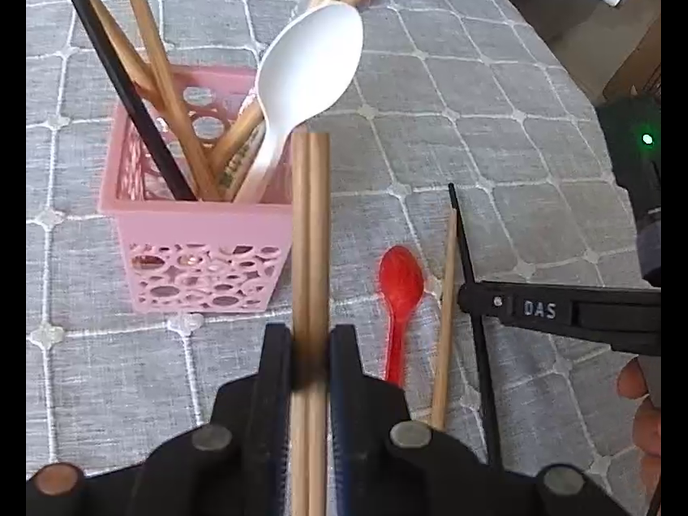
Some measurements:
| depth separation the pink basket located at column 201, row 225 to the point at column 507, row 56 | 27.4 centimetres. |
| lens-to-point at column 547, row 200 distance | 35.9 centimetres. |
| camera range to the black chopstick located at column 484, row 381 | 26.8 centimetres. |
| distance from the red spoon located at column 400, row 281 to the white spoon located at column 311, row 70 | 13.9 centimetres. |
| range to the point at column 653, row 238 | 15.6 centimetres. |
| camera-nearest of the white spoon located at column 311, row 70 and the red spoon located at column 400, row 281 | The white spoon. |
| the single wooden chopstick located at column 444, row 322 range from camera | 27.9 centimetres. |
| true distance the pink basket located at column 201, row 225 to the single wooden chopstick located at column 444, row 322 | 16.1 centimetres. |
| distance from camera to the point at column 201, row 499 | 7.0 centimetres. |
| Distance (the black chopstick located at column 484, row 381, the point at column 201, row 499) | 22.5 centimetres. |
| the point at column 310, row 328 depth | 12.2 centimetres. |
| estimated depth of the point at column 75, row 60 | 29.3 centimetres. |
